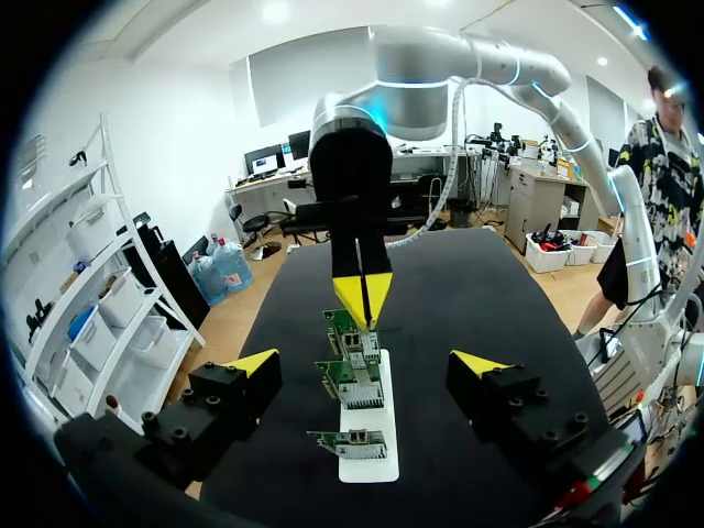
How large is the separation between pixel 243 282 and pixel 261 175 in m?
1.445

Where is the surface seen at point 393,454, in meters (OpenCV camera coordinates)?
(0.041, 0.253, 0.239)

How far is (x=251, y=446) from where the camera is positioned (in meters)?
0.253

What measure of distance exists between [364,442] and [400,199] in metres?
2.513

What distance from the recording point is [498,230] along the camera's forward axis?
217.2 centimetres

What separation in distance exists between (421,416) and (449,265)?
38.5 cm

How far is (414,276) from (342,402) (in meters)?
0.357

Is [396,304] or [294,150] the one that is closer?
[396,304]

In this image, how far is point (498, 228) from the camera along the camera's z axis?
2.201 meters

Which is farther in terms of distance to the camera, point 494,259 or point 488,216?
point 488,216

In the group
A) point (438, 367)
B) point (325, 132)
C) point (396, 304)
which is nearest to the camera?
point (325, 132)

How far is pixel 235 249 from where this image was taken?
1.796 m

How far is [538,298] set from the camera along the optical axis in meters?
0.415

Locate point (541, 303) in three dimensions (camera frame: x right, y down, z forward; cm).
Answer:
(40.2, 7.7, 40.3)

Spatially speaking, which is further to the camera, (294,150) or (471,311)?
(294,150)

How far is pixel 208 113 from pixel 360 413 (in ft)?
10.189

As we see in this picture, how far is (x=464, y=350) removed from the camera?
0.364 meters

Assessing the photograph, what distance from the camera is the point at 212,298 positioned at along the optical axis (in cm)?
174.0

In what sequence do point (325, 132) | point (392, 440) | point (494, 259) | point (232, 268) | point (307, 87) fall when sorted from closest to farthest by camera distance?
point (325, 132) → point (392, 440) → point (494, 259) → point (232, 268) → point (307, 87)

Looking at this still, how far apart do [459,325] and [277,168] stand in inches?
114.27

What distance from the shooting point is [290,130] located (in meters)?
2.522

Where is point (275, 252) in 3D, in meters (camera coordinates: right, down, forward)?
(-0.953, -0.180, 2.396)

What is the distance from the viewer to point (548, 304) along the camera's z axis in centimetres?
39.5
